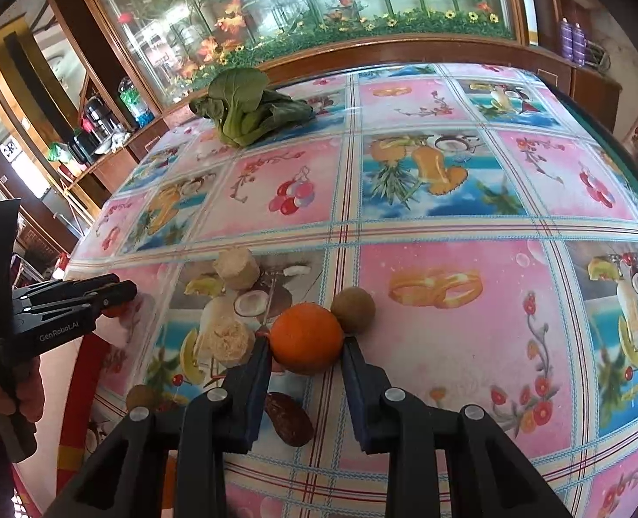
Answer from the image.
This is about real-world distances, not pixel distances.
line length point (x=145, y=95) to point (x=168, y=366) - 56.2 inches
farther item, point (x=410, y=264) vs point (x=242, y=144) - point (x=242, y=144)
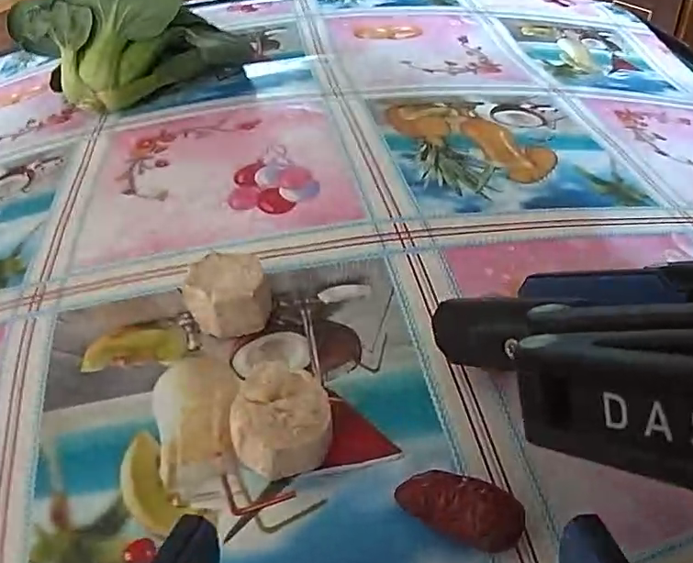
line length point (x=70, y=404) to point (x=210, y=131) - 6.8 inches
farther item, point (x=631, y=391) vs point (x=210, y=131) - point (x=210, y=131)
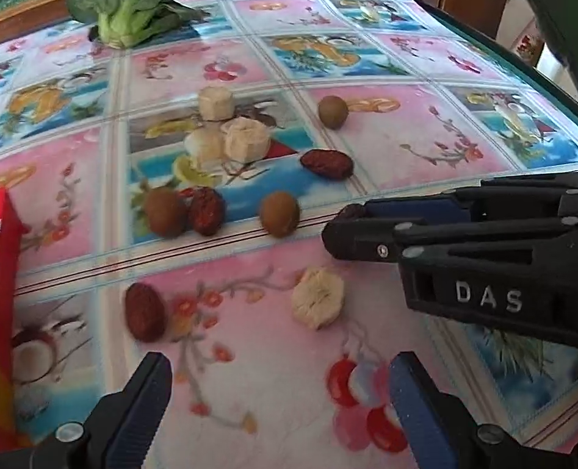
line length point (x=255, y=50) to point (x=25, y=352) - 13.1 inches
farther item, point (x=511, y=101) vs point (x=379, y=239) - point (x=511, y=101)
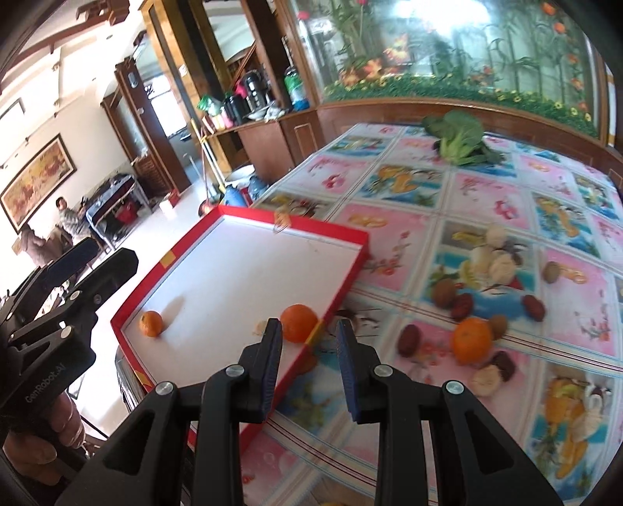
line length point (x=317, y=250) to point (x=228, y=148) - 78.2 inches
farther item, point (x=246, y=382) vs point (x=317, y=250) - point (x=317, y=250)
